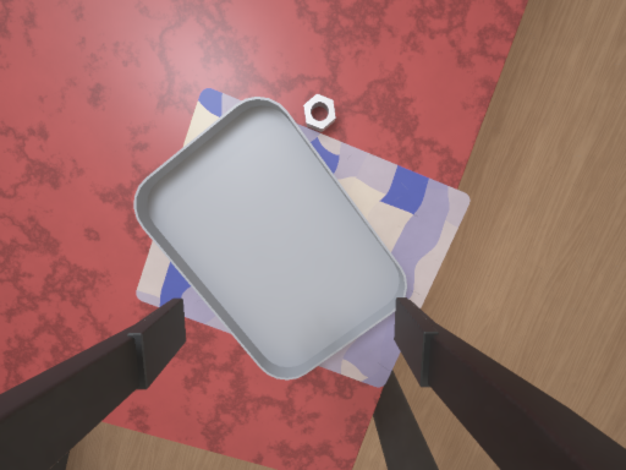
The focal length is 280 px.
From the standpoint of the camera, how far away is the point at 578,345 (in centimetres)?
116.2

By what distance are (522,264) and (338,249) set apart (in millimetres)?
1109

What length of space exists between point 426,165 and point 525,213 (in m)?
1.012

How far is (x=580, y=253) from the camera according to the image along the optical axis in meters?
1.110

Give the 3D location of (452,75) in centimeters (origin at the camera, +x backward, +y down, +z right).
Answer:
(-32.3, -18.1, 15.9)

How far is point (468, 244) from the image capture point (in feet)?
3.624

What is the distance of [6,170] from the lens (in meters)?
0.337

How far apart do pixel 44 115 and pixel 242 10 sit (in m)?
0.257

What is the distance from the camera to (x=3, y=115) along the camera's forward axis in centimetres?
32.8

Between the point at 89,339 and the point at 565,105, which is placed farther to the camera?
the point at 565,105

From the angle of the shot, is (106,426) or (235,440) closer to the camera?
(235,440)

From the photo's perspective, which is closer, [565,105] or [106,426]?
[565,105]

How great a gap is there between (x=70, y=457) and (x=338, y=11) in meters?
1.852

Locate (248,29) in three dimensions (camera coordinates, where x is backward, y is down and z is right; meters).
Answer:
(-0.317, -0.228, -0.071)

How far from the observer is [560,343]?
1160 mm

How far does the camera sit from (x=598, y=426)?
47.68 inches

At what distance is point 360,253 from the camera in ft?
1.136

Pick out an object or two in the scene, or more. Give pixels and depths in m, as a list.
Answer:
- tray [270,239]: 0.344 m
- nut [325,105]: 0.316 m
